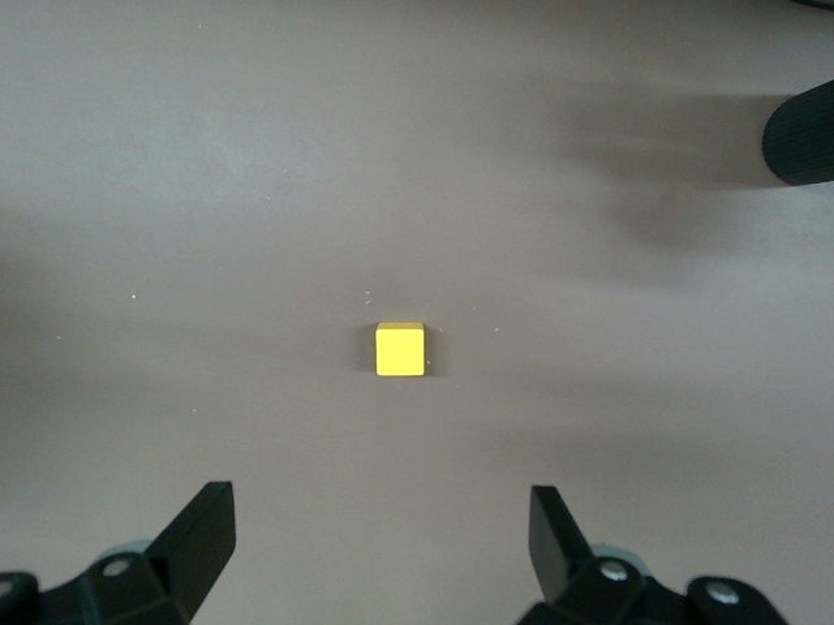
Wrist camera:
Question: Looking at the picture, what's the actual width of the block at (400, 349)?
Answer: 5.1 centimetres

